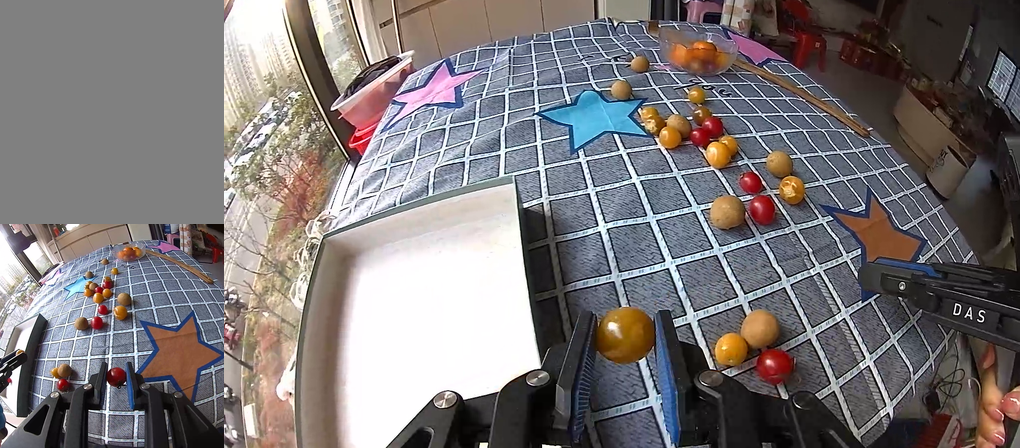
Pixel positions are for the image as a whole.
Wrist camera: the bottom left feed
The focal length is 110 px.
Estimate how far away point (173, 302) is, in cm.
18.4
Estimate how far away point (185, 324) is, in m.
0.157
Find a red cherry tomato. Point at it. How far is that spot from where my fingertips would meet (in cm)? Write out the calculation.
Where the fingertips would meet: at (116, 368), depth ≈ 12.9 cm
Red cherry tomato: at (116, 376), depth ≈ 9.8 cm
Ahead = object depth − fingertip depth = 9.8 − 12.9 = -3.1 cm
Right of the fingertips ≈ 0.0 cm
Down from the fingertips ≈ 0.0 cm
Distance = √(ahead² + right² + down²) = √((-3.1)² + 0.0² + 0.0²) = 3.1 cm
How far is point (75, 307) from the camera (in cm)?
25.9
